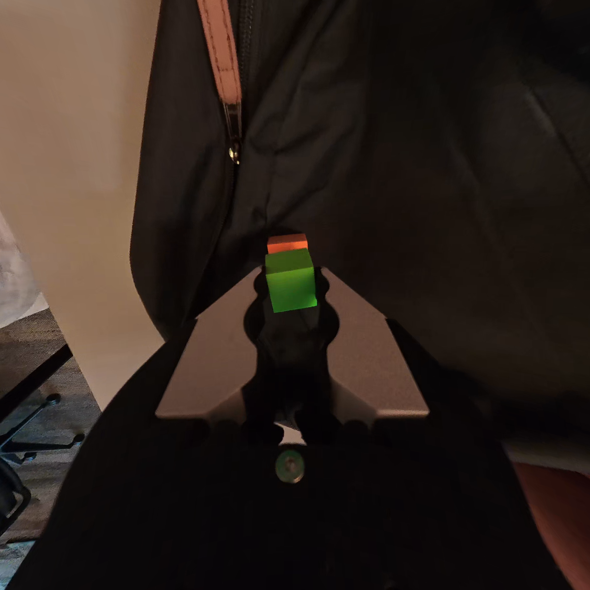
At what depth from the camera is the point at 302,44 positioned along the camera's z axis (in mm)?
107

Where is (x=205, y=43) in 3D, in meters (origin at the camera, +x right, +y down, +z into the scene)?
(-0.040, -0.112, 0.110)

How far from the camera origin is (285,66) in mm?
111

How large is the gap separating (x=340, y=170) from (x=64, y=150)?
192mm

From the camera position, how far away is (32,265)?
0.672 feet

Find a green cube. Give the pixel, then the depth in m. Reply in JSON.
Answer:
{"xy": [290, 282], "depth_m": 0.129}

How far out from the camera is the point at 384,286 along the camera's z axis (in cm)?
16.4

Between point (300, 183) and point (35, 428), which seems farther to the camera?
point (35, 428)

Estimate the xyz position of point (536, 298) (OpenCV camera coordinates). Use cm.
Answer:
(11.5, 0.2, 11.8)

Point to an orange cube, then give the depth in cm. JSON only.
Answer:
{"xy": [287, 242], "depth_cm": 15.1}

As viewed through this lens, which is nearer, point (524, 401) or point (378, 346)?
point (378, 346)

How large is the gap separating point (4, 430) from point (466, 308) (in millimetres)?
2638

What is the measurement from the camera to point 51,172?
17.8 cm

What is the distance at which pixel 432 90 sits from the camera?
0.342 ft

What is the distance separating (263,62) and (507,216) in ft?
0.452

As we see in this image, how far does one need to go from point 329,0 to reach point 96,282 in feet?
0.803

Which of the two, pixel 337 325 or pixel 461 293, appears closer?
pixel 337 325

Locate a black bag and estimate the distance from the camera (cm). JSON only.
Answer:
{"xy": [383, 159], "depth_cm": 13.6}

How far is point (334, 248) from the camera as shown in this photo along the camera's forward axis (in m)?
0.170

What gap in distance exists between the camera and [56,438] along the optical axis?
5.639 ft
